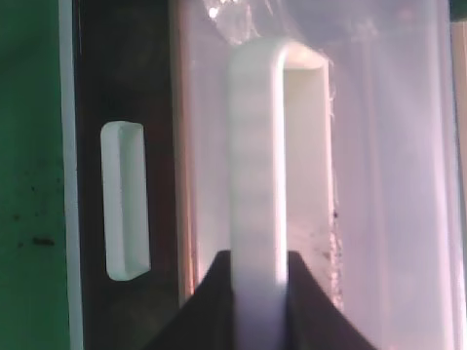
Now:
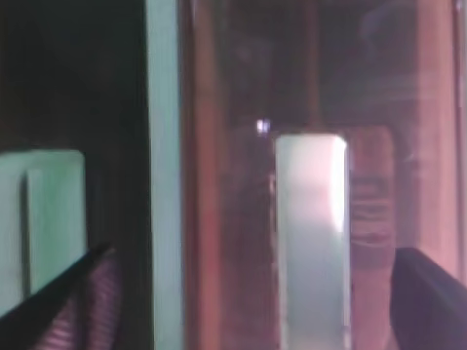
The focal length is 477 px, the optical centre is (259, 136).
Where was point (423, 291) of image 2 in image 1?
on the gripper
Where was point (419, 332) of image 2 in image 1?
on the gripper
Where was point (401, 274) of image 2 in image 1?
on the gripper
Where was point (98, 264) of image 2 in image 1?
on the gripper
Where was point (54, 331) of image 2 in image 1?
on the gripper
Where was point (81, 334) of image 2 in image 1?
on the gripper
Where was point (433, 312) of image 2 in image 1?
on the gripper
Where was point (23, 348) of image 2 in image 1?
on the gripper
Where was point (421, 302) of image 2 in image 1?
on the gripper
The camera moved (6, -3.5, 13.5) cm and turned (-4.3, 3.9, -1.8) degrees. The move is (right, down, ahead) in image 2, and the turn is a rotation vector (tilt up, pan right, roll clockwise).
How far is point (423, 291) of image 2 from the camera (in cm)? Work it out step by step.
In image 1: it moves with the camera, so can't triangulate
Estimated depth ~ 9.6 cm
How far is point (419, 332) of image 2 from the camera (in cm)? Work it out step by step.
In image 1: it moves with the camera, so can't triangulate
Estimated depth ~ 9.7 cm
